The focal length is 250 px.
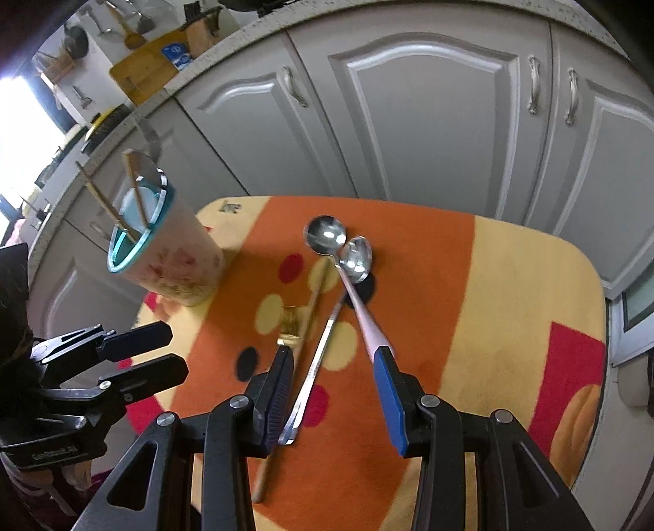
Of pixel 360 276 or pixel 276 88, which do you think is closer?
pixel 360 276

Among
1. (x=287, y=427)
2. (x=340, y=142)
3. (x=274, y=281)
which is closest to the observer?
(x=287, y=427)

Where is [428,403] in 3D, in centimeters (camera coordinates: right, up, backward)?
(3.4, -3.9, -7.4)

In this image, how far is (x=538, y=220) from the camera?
1.347 ft

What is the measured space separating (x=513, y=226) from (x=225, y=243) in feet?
1.14

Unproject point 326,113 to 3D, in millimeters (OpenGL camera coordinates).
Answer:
(-5, 376, -442)

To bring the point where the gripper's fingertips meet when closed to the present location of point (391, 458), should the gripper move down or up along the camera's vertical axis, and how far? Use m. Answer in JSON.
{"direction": "down", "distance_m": 0.086}

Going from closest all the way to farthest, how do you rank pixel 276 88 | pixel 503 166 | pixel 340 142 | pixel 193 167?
pixel 503 166 → pixel 276 88 → pixel 340 142 → pixel 193 167

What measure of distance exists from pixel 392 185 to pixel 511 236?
42.9 centimetres

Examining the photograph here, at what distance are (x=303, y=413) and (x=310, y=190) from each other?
670 millimetres

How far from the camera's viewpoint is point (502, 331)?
0.528 feet

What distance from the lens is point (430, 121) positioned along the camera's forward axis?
1.181 ft

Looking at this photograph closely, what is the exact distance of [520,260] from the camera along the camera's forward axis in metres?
0.18

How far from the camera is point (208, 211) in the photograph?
0.39 metres

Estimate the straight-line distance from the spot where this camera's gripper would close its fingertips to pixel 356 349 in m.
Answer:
0.07

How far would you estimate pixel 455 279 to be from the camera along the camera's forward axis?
194 millimetres

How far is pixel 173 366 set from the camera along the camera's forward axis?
11.3cm

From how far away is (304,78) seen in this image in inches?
14.46

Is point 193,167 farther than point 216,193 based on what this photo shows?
No

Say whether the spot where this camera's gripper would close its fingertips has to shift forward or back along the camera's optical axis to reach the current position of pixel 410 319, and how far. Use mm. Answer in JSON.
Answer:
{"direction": "forward", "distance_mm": 64}

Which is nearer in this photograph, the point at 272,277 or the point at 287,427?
the point at 287,427

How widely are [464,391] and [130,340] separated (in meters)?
0.24

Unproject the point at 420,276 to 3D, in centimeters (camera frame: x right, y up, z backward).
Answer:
(7.8, 1.2, -20.7)

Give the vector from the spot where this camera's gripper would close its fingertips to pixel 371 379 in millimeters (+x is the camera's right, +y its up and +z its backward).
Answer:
(31, -32, -53)

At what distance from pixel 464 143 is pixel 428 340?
406mm

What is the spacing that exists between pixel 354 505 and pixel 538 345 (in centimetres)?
18.7

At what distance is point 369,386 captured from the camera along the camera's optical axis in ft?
0.59
